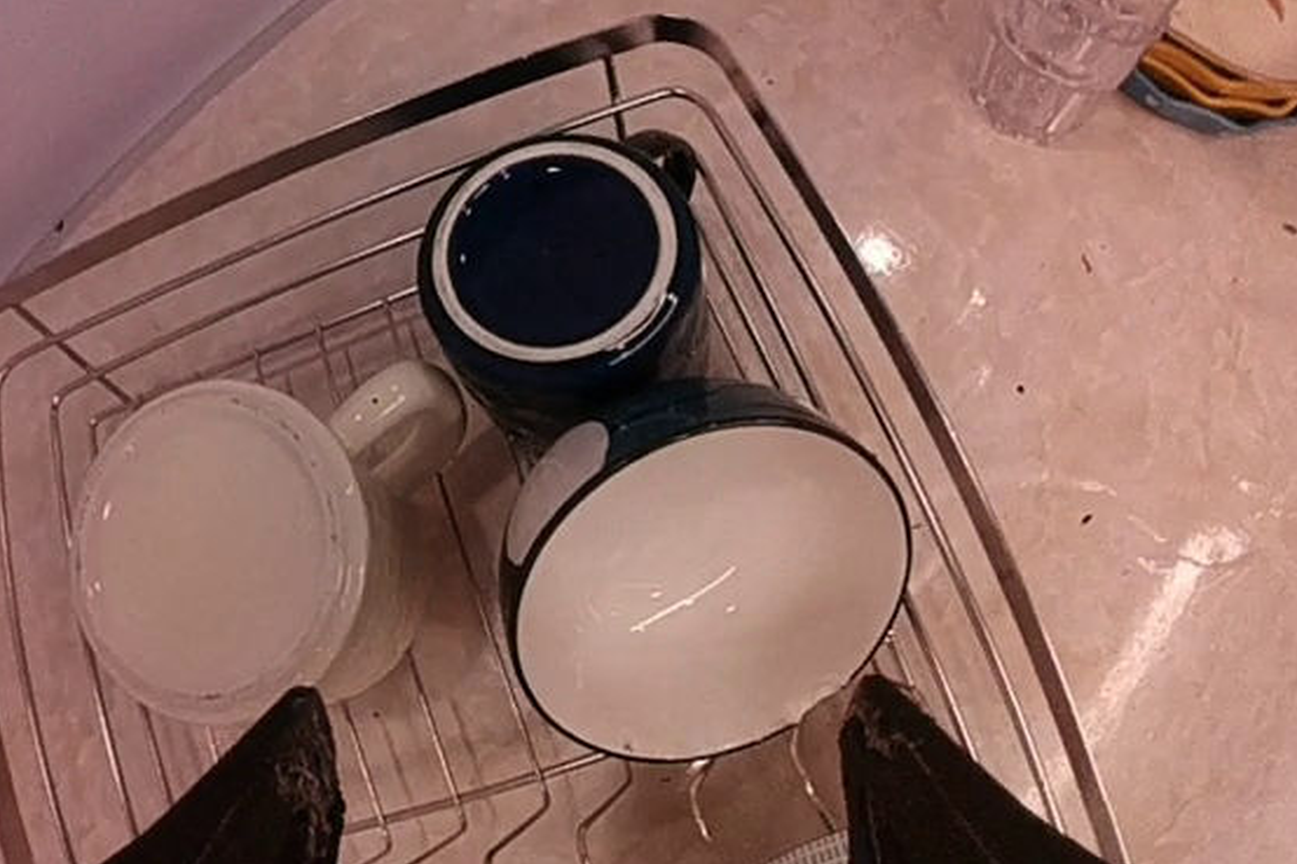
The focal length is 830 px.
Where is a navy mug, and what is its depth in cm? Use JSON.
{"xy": [560, 265], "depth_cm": 23.0}
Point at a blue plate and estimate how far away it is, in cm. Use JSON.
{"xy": [1220, 125], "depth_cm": 32.7}
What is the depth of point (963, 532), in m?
0.29
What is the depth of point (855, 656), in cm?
21.7
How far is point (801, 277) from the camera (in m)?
0.34
